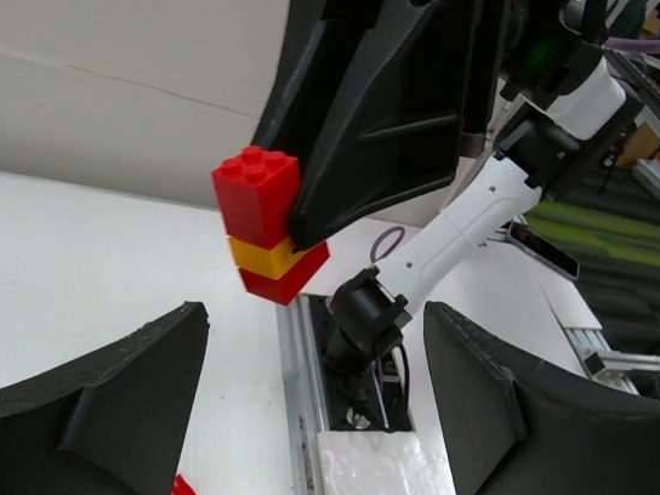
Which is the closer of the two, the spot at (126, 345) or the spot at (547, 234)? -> The spot at (126, 345).
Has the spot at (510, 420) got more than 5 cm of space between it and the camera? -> Yes.
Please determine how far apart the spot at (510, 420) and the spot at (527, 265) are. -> 95.2 cm.
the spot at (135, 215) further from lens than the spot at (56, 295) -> Yes.
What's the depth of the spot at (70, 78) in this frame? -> 61.4 cm.
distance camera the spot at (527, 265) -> 95.3 cm.
